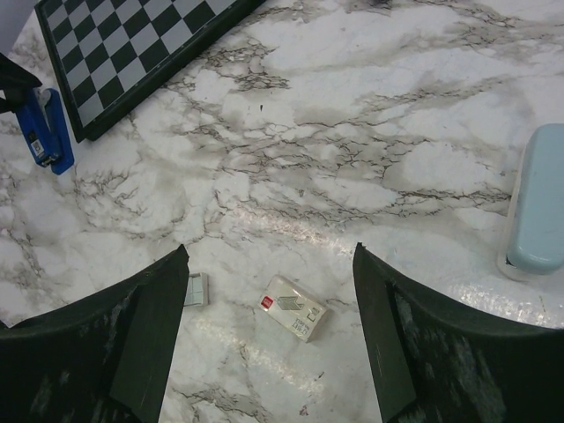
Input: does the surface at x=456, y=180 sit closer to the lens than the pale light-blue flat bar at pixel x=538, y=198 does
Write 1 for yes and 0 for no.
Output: 0
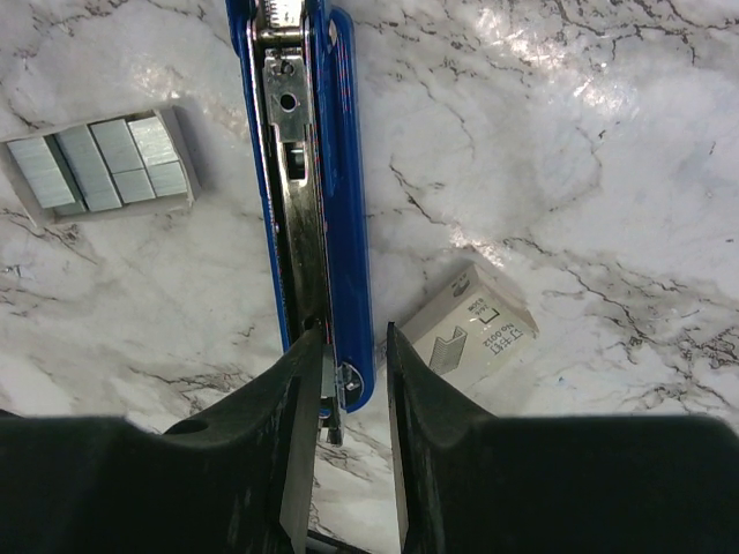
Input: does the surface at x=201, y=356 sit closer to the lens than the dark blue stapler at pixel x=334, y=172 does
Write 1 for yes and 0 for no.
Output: 0
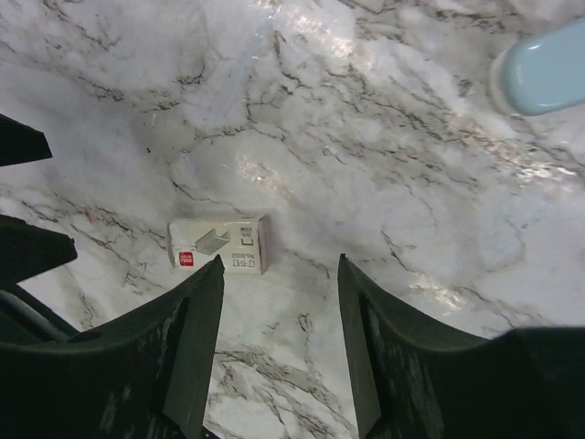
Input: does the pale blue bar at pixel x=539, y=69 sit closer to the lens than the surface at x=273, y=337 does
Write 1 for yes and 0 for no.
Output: 1
